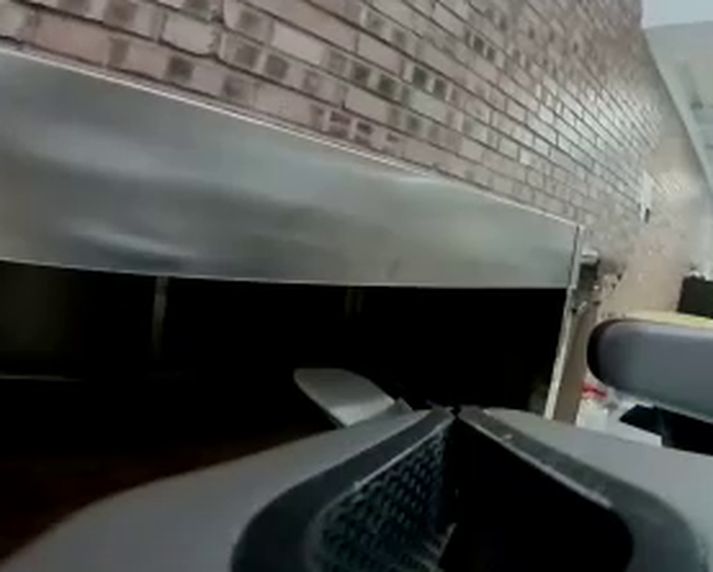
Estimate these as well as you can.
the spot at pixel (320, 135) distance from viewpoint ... 75.6 centimetres.
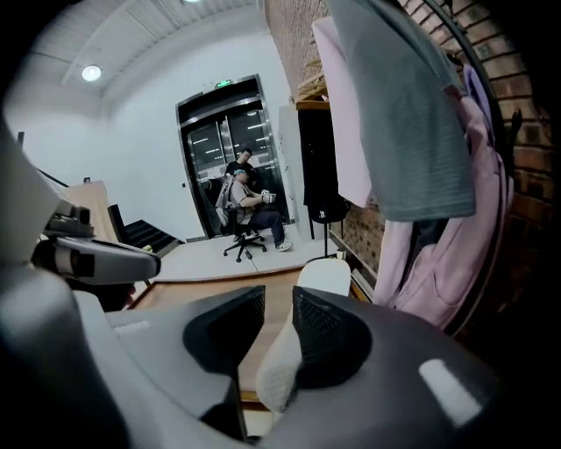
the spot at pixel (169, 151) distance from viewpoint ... 229.0 centimetres.
